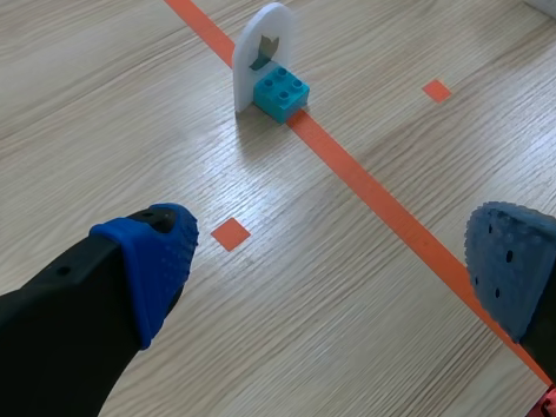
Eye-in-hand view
Input: Quick one: depth of the spot at <353, 329> in cm? Number only.
Output: 29.5
Input: Quick one: depth of the spot at <415, 368> in cm? Number only.
Output: 28.5
Input: Quick one: depth of the spot at <350, 24> in cm? Number only.
Output: 41.8
Input: Quick one: depth of the spot at <232, 329> in cm? Number only.
Output: 29.4
Input: Quick one: depth of the spot at <203, 79> in cm? Number only.
Output: 38.6
Input: Quick one: depth of the spot at <313, 329> in cm? Number only.
Output: 29.5
